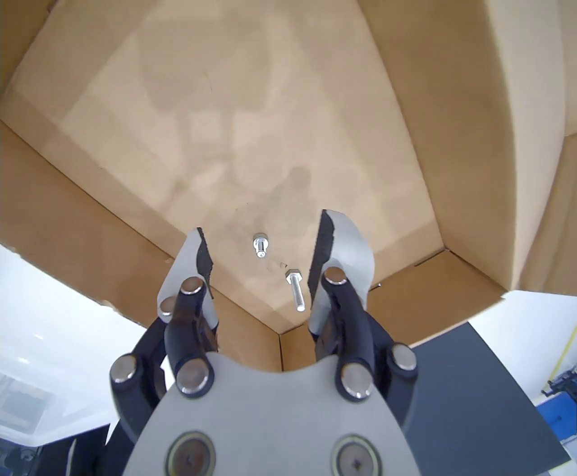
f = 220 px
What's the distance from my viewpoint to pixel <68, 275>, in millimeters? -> Depth: 112 mm.
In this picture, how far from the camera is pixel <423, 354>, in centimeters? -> The depth is 70.4 cm.
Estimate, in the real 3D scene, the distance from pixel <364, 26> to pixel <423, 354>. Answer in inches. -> Roughly 36.0 in in a straight line.
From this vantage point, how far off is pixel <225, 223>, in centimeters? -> The depth is 17.2 cm.
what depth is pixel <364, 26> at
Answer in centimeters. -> Depth: 11.3 cm.
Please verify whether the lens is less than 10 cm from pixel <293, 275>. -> no
